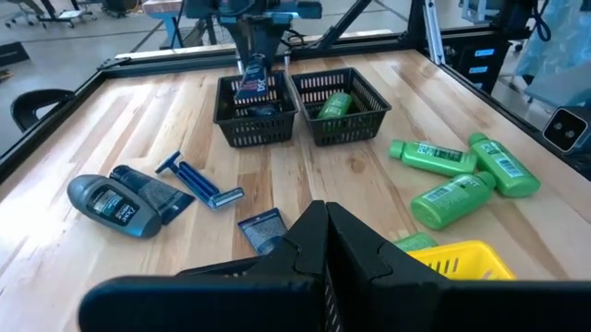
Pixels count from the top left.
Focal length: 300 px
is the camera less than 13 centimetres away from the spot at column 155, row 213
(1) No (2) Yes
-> (1)
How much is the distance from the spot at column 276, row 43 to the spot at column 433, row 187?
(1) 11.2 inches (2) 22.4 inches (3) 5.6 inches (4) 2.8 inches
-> (1)
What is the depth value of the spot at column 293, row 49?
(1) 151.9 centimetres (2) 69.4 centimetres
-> (2)
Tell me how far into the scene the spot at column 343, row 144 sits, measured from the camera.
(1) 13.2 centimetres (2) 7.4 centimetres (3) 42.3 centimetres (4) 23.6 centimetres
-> (3)
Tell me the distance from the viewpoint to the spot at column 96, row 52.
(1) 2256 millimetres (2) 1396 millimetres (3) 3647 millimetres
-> (3)
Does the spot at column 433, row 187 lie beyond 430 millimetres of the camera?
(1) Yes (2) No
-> (2)
